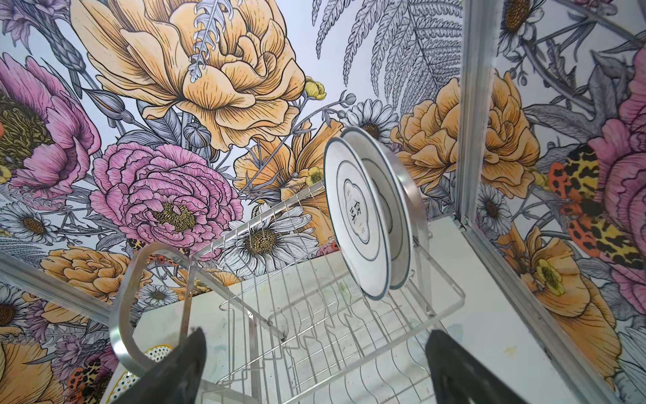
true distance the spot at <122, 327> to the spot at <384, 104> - 50.9 cm
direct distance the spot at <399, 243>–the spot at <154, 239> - 67.0 cm
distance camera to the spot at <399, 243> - 21.4 cm
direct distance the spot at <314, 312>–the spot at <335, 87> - 49.6 cm
